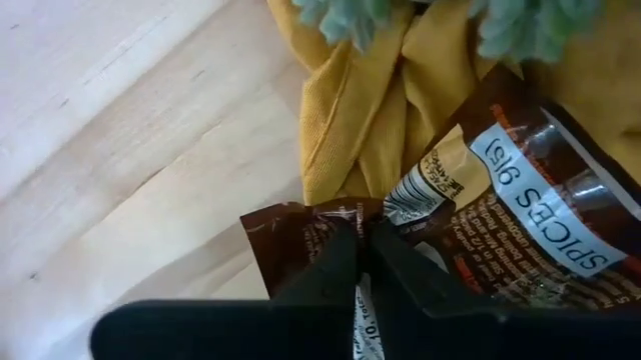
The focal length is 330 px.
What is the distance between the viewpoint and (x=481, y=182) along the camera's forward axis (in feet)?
0.29

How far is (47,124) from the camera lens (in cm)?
12.5

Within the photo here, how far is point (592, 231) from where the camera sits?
79mm

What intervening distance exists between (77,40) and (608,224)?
182mm

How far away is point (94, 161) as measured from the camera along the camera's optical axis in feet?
0.41

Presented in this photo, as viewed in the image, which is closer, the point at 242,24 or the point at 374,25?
the point at 374,25

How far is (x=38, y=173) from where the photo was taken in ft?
0.42

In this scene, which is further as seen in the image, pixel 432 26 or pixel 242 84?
pixel 242 84

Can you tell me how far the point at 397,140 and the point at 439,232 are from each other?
1.25 inches

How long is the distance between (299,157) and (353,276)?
2.38 inches

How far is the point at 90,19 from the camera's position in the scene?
123mm

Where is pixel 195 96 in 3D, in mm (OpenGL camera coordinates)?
(-48, 33, -122)

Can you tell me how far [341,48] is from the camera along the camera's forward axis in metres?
0.10

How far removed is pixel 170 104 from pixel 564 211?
0.13 m

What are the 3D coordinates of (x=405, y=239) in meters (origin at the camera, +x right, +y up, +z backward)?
(0.025, -0.017, -0.099)

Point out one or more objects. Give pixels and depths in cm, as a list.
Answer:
- brown foil spice packet (531,190): 8.2 cm
- mustard cloth (401,91): 10.5 cm

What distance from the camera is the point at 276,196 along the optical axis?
12.1 centimetres

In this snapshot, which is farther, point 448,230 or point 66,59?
point 66,59
